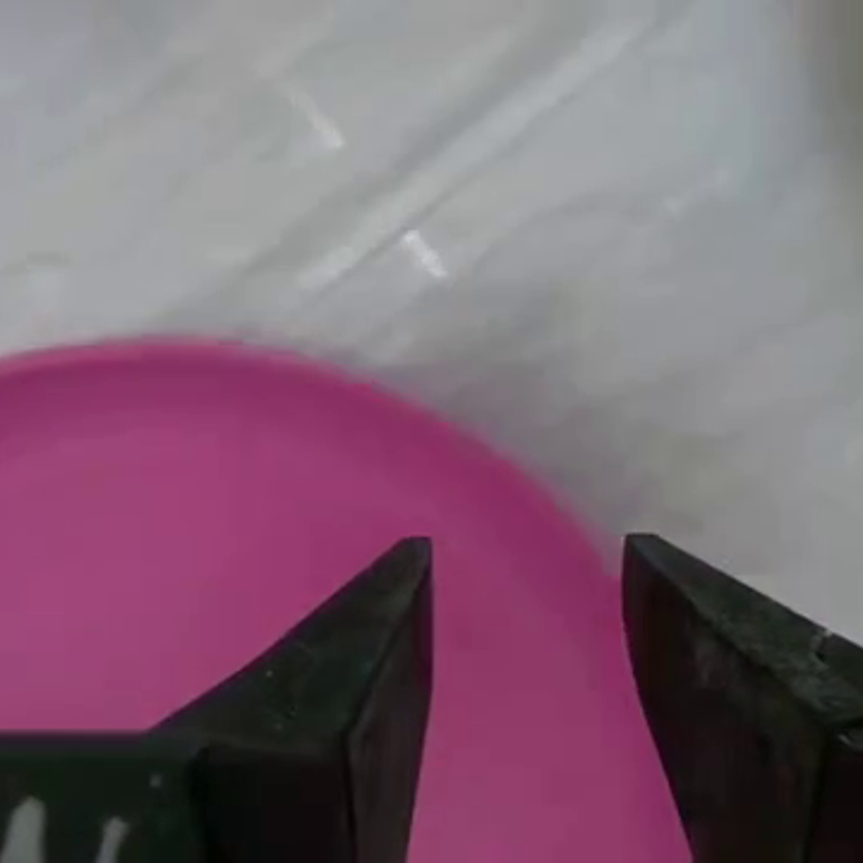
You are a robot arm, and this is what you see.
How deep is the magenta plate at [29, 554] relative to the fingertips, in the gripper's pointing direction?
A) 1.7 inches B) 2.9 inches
A) 1.7 inches
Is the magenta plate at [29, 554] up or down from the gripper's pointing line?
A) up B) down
B) down
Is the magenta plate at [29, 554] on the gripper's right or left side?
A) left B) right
A) left
